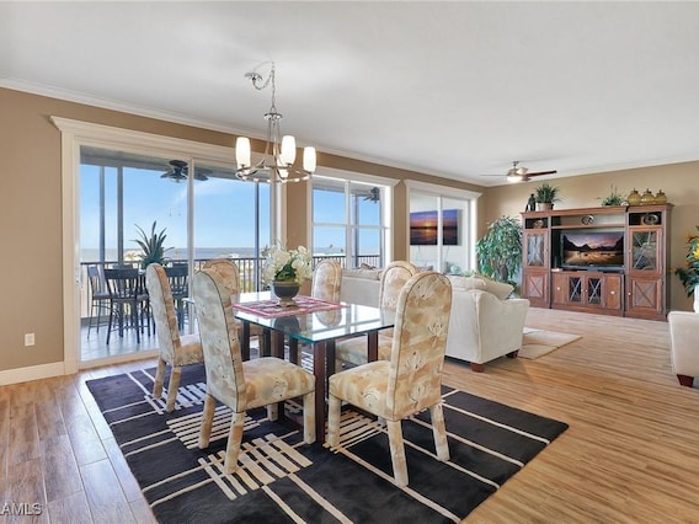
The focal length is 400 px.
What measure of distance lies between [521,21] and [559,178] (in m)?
6.23

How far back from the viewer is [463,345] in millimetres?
3844

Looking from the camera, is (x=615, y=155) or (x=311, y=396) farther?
(x=615, y=155)

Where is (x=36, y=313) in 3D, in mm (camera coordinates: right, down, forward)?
(-2796, 456, 3578)

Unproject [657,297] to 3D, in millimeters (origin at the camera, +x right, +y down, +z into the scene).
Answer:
(4865, 553, 6284)

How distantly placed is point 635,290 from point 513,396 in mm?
4780

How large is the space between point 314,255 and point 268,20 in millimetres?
3694

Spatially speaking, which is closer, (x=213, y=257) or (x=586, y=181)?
(x=213, y=257)

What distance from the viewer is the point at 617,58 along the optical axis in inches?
116

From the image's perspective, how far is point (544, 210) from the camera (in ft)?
24.7

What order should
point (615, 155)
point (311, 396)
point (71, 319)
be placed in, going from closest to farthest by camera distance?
point (311, 396) < point (71, 319) < point (615, 155)

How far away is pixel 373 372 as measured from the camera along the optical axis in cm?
227

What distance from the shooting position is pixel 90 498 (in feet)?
6.22

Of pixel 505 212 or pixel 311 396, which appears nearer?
pixel 311 396

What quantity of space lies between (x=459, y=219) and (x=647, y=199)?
10.7ft

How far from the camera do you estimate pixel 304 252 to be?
3040 mm

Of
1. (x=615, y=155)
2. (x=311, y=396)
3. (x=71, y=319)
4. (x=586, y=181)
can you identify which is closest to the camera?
(x=311, y=396)

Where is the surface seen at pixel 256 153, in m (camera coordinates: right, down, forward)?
(-1.16, -1.37, 5.02)

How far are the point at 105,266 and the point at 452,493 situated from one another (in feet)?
13.8

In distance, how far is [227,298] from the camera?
6.59 ft

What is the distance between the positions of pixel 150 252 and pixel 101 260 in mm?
508

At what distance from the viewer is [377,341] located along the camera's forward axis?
2.79 meters

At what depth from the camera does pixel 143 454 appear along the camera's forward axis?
7.48 ft
